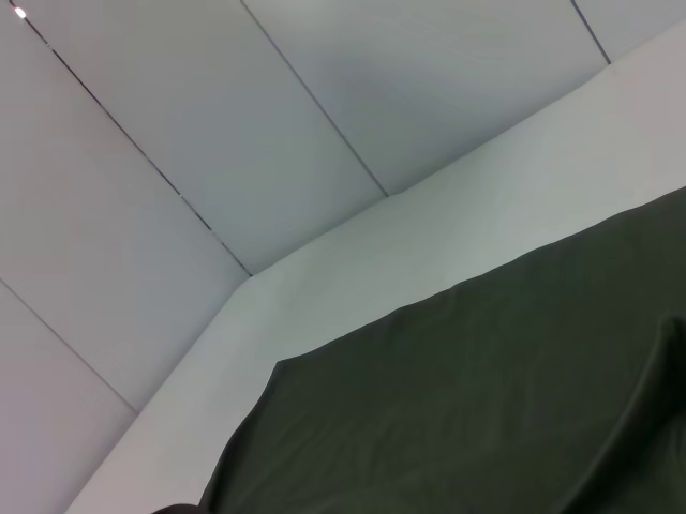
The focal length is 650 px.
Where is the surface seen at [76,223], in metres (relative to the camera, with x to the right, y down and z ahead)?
(-0.461, -0.063, 1.108)

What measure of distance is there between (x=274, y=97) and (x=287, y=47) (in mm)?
90

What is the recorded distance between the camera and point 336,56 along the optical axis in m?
1.014

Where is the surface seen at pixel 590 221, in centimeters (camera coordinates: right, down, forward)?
(21.4, -3.5, 57.9)

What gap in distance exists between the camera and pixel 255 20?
1.025m

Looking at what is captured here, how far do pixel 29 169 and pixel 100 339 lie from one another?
302 millimetres

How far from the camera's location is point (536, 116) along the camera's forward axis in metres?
0.948

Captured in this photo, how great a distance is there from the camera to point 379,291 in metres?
0.780

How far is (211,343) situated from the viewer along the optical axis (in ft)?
3.650

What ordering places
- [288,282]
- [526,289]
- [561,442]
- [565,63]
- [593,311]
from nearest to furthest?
1. [561,442]
2. [593,311]
3. [526,289]
4. [565,63]
5. [288,282]

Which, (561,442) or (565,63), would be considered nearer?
(561,442)

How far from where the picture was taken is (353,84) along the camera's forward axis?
3.379 ft

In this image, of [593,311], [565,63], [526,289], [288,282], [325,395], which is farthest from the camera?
[288,282]

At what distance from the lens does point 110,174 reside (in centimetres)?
118.5

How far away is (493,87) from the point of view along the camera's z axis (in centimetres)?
96.4

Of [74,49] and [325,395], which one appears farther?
[74,49]

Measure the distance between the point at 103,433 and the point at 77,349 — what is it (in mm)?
138

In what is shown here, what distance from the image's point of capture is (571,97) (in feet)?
2.971

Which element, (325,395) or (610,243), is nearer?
(610,243)

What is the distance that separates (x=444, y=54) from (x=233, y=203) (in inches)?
19.88

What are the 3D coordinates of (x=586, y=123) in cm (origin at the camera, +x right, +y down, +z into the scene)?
(28.5, -16.4, 78.3)

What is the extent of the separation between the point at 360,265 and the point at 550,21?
42.2cm

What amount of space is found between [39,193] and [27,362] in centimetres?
28.2
